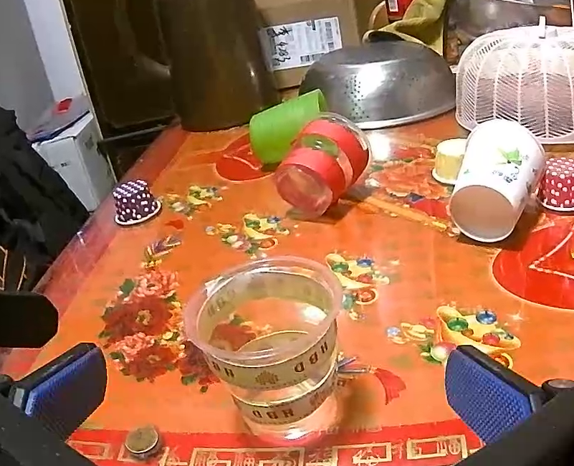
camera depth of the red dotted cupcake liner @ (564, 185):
15.4 inches
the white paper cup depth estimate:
14.0 inches
